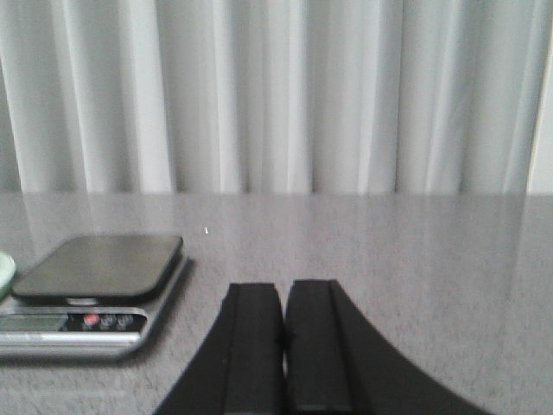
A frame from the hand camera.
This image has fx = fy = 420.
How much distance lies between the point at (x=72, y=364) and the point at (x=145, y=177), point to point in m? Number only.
0.526
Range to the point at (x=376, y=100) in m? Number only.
0.748
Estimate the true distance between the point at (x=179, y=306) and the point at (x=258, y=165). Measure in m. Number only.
0.434
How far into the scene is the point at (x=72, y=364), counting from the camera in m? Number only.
0.345
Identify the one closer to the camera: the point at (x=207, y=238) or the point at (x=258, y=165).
point at (x=207, y=238)
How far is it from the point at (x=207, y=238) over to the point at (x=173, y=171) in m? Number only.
0.266
